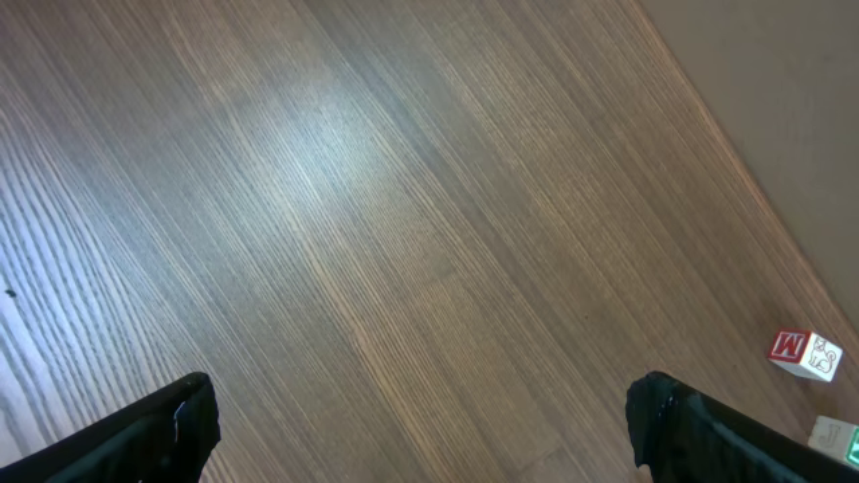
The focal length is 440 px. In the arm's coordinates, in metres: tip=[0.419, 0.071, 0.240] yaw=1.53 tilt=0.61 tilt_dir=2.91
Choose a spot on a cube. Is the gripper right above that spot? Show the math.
Cube: pixel (803, 353)
Going straight down, the gripper lands at: (388, 331)
Offset right in the picture: about 0.332 m
Offset up in the picture: about -0.016 m
Picture right, in the arm's axes = (cos(yaw), sin(yaw)) = (cos(1.53), sin(1.53)) = (0.041, 0.999)
Picture up, in the arm's axes = (-sin(yaw), cos(yaw)) = (-0.999, 0.041)
Move = offset right * picture right + offset up * picture up = 0.332 * (0.041, 0.999) + (-0.016) * (-0.999, 0.041) = (0.030, 0.331) m
Target = tip + move = (0.419, 0.071) + (0.030, 0.331) = (0.449, 0.402) m
Length of the move = sqrt(0.030^2 + 0.331^2) = 0.332 m
Lined up (within 0.02 m)? 0.332 >= 0.02, so no
